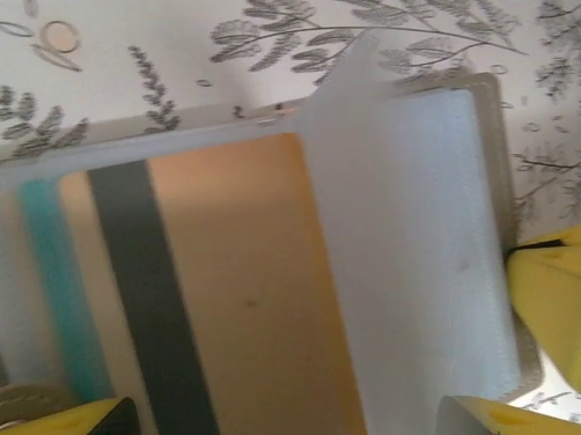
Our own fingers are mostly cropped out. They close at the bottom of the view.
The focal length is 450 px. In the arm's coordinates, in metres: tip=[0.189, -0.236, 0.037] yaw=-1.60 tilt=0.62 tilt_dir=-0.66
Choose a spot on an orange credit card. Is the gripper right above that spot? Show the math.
Orange credit card: at (241, 311)
Spot straight below the gripper: (261, 399)
Gap right in the picture ≈ -0.005 m
Gap up in the picture ≈ 0.021 m
Picture right, in the arm's axes = (cos(yaw), sin(yaw)) = (cos(-1.60), sin(-1.60)) = (-0.029, -1.000)
Picture up, in the arm's axes = (-sin(yaw), cos(yaw)) = (1.000, -0.029)
Move = gap right × picture right + gap up × picture up = -0.005 × (-0.029, -1.000) + 0.021 × (1.000, -0.029) = (0.021, 0.004) m
New position = tip + move = (0.189, -0.236) + (0.021, 0.004) = (0.210, -0.232) m
Length of the move = √(0.021² + 0.004²) = 0.021 m
Lined up (within 0.02 m)? 0.021 ≥ 0.02, so no
